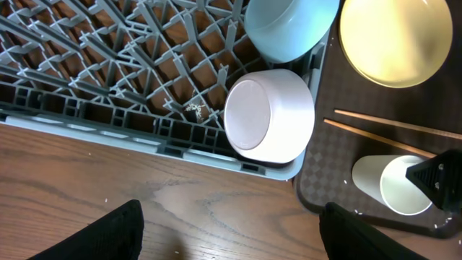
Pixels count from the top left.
| object width the white bowl @ column 271, row 115 | 0.11 metres |
| the white bowl @ column 271, row 115 distance from viewpoint | 0.24 metres |
